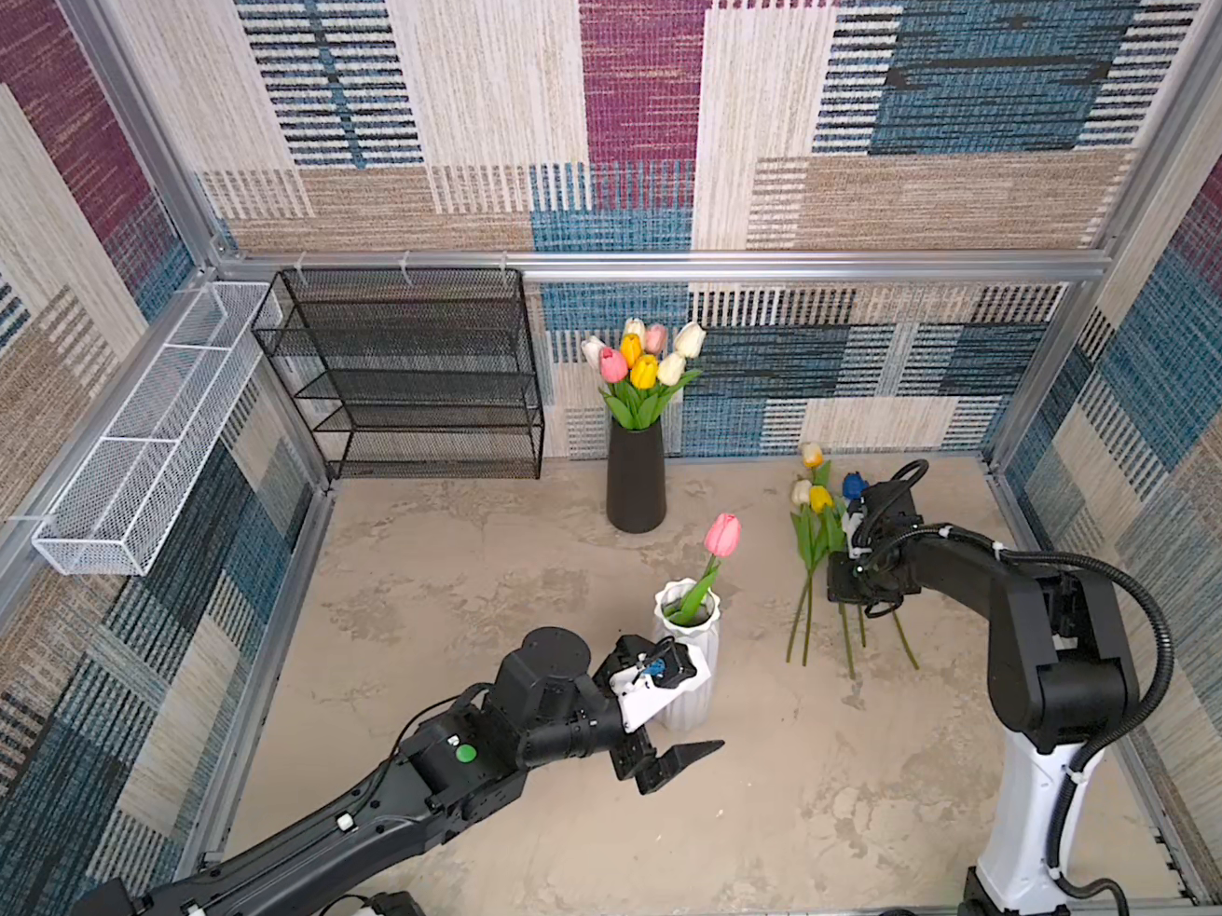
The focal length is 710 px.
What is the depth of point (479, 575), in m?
1.092
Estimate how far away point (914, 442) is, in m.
1.287
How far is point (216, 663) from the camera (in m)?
0.952
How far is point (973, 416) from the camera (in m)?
1.236
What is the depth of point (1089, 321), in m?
1.043
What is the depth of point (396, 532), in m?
1.148
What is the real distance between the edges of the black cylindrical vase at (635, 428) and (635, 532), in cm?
19.7
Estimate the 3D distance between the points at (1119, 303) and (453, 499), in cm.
103.2
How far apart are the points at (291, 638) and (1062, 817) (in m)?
0.963
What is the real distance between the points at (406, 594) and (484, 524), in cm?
16.8
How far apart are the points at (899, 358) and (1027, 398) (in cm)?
23.8
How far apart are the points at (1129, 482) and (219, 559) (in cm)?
124.8
